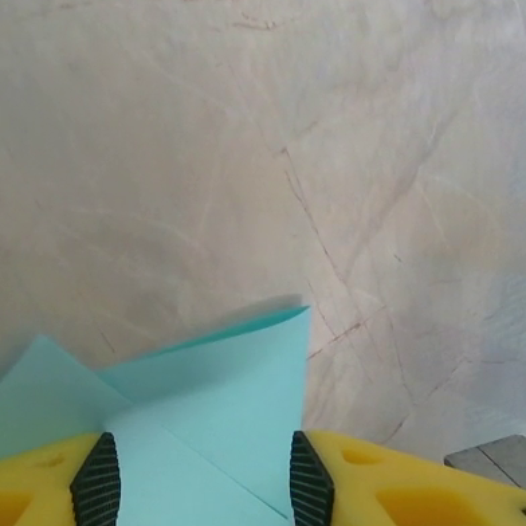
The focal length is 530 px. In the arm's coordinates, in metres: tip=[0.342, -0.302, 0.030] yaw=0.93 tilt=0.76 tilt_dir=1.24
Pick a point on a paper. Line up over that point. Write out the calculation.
Paper: at (201, 413)
Spot straight below the gripper: (158, 429)
Gap right in the picture ≈ 0.011 m
Gap up in the picture ≈ 0.000 m
Picture right, in the arm's axes = (cos(yaw), sin(yaw)) = (cos(0.93), sin(0.93)) = (0.598, 0.802)
Picture up, in the arm's axes = (-sin(yaw), cos(yaw)) = (-0.802, 0.598)
Move = gap right × picture right + gap up × picture up = 0.011 × (0.598, 0.802) + 0.000 × (-0.802, 0.598) = (0.007, 0.009) m
New position = tip + move = (0.342, -0.302) + (0.007, 0.009) = (0.349, -0.293) m
Length of the move = √(0.007² + 0.009²) = 0.011 m
Lined up before the move (within 0.02 m)? 0.011 < 0.02, so yes
